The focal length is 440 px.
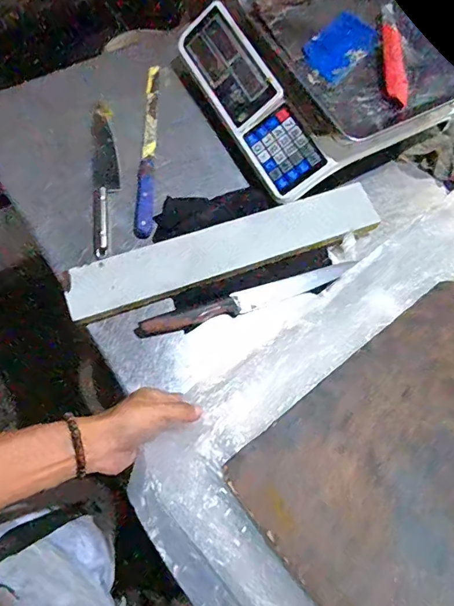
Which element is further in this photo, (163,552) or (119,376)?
(119,376)

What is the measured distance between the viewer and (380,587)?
466mm

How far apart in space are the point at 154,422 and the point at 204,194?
14.42 inches

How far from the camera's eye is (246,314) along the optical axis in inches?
23.50

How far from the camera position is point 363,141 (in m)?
0.619

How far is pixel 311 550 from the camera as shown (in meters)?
0.479

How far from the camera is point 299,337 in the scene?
1.925ft

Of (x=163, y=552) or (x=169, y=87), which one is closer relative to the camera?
(x=163, y=552)

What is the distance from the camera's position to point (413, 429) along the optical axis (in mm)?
534

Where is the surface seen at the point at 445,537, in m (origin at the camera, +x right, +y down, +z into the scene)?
(0.244, 0.261, 0.491)

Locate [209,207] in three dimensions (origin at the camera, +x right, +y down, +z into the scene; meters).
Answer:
(-0.026, -0.143, 0.659)

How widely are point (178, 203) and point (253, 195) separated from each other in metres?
0.114

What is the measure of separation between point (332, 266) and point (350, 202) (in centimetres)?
9.6

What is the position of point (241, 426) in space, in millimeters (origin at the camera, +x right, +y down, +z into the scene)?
(17, 145, 520)

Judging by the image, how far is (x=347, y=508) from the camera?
48.9 cm

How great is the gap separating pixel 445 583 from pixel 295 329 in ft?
1.063

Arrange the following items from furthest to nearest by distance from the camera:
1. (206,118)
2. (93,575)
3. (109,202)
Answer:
1. (206,118)
2. (109,202)
3. (93,575)

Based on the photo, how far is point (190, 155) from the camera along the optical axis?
0.680 meters

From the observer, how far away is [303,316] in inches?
23.74

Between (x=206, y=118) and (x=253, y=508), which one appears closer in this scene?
(x=253, y=508)

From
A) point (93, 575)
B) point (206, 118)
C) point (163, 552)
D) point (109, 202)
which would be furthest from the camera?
point (206, 118)

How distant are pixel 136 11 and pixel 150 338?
37.79 inches

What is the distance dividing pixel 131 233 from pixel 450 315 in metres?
0.456
